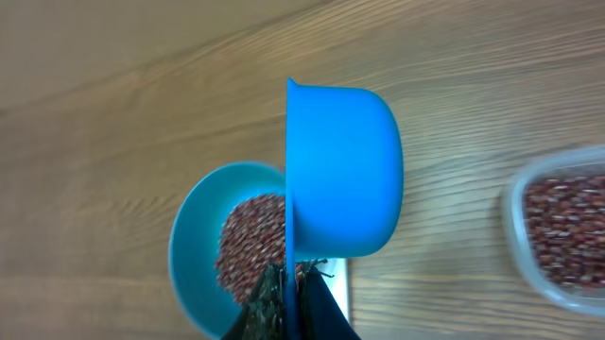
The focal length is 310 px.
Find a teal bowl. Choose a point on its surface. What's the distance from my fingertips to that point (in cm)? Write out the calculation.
Where the fingertips would meet: pixel (299, 280), depth ≈ 9.5 cm
Teal bowl: pixel (244, 179), depth ≈ 33.9 cm
Forward = object depth − fingertip depth = 33.9 − 9.5 = 24.4 cm
Right of the fingertips ≈ -6.1 cm
Down from the fingertips ≈ -2.2 cm
Distance = √(forward² + right² + down²) = √(24.4² + (-6.1)² + (-2.2)²) = 25.2 cm
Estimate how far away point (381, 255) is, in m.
0.34
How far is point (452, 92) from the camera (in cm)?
34.4
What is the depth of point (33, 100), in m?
0.68
